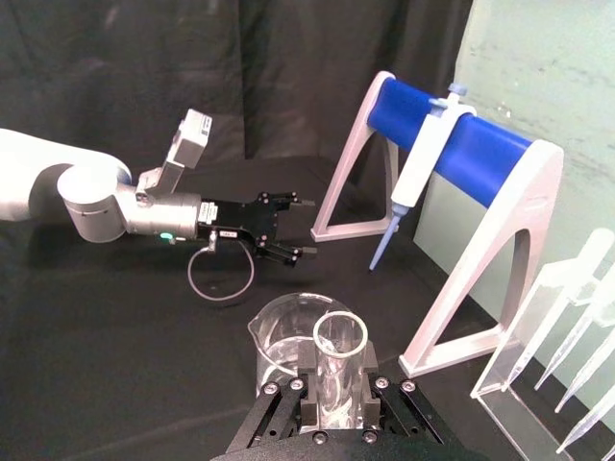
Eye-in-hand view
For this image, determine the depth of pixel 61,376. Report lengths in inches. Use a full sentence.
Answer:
From where the picture was taken, pixel 61,376 is about 15.5 inches away.
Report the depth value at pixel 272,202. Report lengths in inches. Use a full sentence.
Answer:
The distance from the camera to pixel 272,202 is 19.6 inches.
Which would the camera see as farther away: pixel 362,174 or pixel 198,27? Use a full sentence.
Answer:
Of pixel 362,174 and pixel 198,27, the more remote from the camera is pixel 362,174.
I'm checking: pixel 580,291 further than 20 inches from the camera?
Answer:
no
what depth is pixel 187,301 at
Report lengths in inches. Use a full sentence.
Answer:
The range from the camera to pixel 187,301 is 19.7 inches.
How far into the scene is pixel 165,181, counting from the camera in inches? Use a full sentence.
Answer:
From the lens, pixel 165,181 is about 15.7 inches away.
